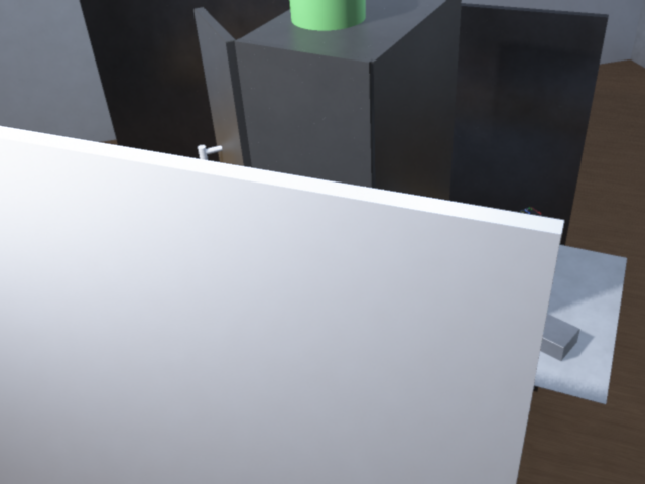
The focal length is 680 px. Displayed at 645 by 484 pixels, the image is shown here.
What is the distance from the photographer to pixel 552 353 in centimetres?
110.2

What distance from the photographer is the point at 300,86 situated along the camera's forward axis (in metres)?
0.84

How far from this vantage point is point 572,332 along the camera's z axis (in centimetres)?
110.6

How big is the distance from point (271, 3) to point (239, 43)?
87.0 cm

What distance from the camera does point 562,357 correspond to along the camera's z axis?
1095 millimetres

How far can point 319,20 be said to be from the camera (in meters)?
0.87

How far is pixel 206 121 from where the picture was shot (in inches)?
76.72

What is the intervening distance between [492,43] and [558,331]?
27.95 inches

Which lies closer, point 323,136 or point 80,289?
point 80,289

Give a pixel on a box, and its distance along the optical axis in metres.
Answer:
[558,337], 1.098 metres

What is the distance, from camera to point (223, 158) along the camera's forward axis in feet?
3.56

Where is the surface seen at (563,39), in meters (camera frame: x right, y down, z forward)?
(0.518, -0.434, 1.438)

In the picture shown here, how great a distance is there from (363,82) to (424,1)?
23.6 centimetres

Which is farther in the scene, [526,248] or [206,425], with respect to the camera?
[206,425]

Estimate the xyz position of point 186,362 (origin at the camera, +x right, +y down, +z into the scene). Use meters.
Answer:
(-0.160, 0.143, 0.815)

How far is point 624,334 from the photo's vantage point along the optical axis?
222.7cm

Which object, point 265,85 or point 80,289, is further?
point 265,85

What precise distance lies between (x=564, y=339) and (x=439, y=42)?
1.688 ft
